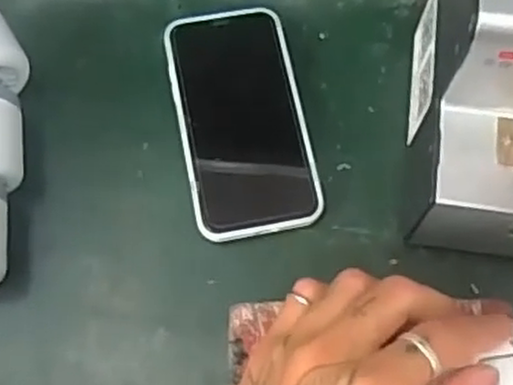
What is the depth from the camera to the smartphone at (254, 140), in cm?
43.9
